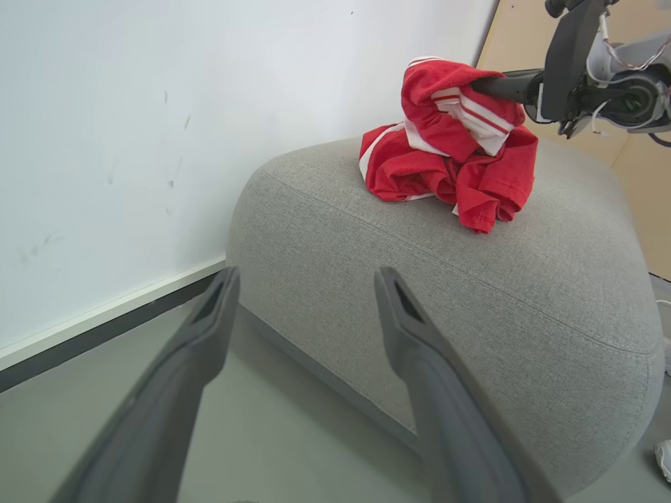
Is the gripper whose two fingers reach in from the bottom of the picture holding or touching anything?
No, its two dark fingers are open with nothing between them.

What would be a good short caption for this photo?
Robot arm handling red fabric on a grey seat

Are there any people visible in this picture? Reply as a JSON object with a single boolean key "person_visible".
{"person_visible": false}

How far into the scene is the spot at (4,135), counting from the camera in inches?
12.4

